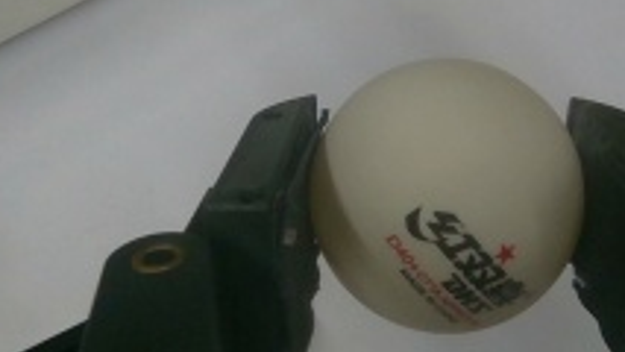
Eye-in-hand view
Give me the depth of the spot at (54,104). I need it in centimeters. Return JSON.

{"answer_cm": 28.6}

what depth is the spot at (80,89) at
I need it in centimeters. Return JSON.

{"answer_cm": 28.8}

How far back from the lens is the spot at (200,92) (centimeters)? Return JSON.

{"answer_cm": 28.7}

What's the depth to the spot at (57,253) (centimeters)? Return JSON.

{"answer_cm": 26.7}

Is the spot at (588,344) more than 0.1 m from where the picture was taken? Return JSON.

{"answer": true}

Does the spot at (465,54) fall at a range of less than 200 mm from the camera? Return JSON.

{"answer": false}

